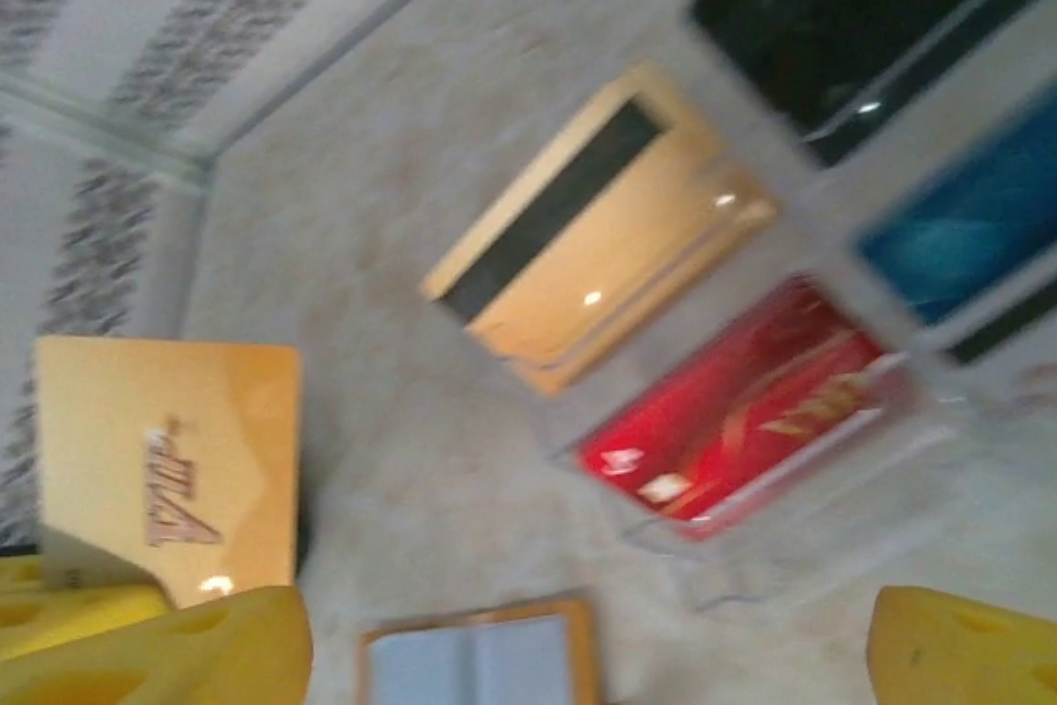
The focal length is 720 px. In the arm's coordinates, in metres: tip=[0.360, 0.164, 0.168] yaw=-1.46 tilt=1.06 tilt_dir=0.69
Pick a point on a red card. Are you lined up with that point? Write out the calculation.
Red card: at (779, 379)
Going straight down, the gripper lands at: (982, 622)
Offset right in the image ≈ -0.021 m
Offset up in the image ≈ 0.063 m
Image right, in the arm's axes = (cos(yaw), sin(yaw)) = (cos(-1.46), sin(-1.46)) = (0.111, -0.994)
Image up, in the arm's axes = (-sin(yaw), cos(yaw)) = (0.994, 0.111)
Move = offset right * image right + offset up * image up = -0.021 * (0.111, -0.994) + 0.063 * (0.994, 0.111) = (0.060, 0.028) m
New position = tip + move = (0.360, 0.164) + (0.060, 0.028) = (0.420, 0.192) m
Distance to move = sqrt(0.060^2 + 0.028^2) = 0.066 m
Lined up (within 0.02 m)? 0.066 >= 0.02, so no
